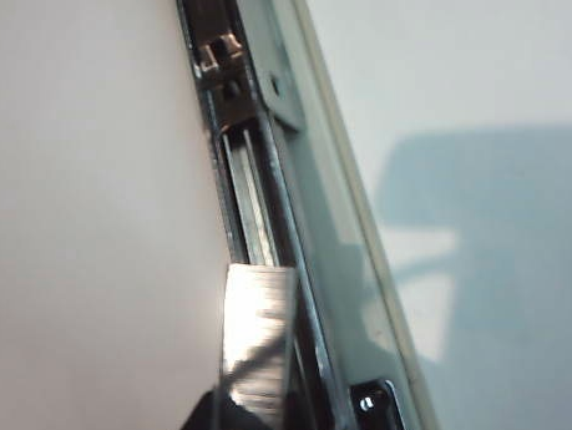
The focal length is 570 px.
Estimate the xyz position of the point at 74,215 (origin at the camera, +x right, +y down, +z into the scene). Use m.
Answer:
(-0.070, 0.000, 0.191)

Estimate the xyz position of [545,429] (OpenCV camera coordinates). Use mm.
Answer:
(57, 47, 126)

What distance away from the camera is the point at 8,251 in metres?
0.201

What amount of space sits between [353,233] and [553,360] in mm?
54

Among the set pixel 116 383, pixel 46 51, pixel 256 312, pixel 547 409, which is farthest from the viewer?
pixel 46 51

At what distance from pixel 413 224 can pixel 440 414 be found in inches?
1.78

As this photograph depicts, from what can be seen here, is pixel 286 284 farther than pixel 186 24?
No

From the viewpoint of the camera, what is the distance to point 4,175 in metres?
0.207

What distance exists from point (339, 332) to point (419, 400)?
0.025 meters

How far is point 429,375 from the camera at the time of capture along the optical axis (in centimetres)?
13.8

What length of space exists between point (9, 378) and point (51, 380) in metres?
0.019

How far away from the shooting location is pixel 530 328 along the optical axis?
13.0 centimetres

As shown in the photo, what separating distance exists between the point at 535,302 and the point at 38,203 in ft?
0.524

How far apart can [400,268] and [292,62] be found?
0.211 feet

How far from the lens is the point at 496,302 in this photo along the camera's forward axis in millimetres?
133

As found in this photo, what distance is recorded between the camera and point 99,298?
182mm

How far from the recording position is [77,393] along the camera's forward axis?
18.1cm

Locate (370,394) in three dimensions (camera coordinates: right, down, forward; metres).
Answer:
(0.020, 0.042, 0.134)

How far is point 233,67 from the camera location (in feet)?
0.455

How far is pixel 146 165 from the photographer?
0.594ft

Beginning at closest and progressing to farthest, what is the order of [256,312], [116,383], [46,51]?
[256,312] < [116,383] < [46,51]

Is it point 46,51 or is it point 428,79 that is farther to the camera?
point 46,51

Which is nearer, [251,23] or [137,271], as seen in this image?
[251,23]
